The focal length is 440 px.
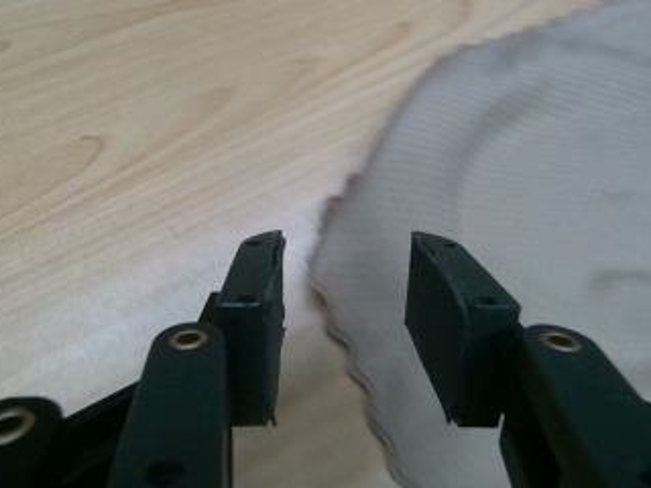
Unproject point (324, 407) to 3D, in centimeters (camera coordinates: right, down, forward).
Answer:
(0.0, 4.5, 12.2)

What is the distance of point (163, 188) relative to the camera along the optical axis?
0.147 m

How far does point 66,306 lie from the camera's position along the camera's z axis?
0.417 ft

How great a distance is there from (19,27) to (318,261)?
159mm

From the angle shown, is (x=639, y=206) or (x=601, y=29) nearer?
(x=639, y=206)

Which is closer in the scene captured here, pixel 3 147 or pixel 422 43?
pixel 3 147

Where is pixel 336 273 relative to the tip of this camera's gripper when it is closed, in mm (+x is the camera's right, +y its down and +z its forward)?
(-1, 1, 17)

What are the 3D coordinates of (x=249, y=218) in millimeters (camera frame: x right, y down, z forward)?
(-25, -8, 145)

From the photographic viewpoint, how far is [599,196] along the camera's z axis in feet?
0.528

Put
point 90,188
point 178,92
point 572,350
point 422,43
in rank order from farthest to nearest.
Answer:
point 422,43, point 178,92, point 90,188, point 572,350

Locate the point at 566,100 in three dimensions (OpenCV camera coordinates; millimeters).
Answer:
(96, -57, 180)

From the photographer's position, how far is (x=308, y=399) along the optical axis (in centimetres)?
12.3

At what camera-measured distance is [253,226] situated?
14.4 cm

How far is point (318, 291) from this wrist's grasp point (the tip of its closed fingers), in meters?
0.021

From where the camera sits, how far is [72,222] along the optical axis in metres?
0.139

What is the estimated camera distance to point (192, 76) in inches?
6.68

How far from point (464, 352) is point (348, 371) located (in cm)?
6.2

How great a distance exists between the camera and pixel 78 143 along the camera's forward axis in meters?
0.152

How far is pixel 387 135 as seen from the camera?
0.539 feet

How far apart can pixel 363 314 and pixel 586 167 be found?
10.6cm

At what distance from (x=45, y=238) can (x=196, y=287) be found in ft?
0.169

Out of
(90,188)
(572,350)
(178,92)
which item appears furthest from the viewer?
(178,92)

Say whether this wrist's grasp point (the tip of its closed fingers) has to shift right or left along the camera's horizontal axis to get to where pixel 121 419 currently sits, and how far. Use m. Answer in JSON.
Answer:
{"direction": "left", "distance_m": 0.034}

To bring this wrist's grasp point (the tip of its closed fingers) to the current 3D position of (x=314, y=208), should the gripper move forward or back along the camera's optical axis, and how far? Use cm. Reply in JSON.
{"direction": "forward", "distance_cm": 3.5}

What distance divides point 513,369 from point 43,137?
164 mm

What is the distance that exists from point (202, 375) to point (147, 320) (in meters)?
0.074
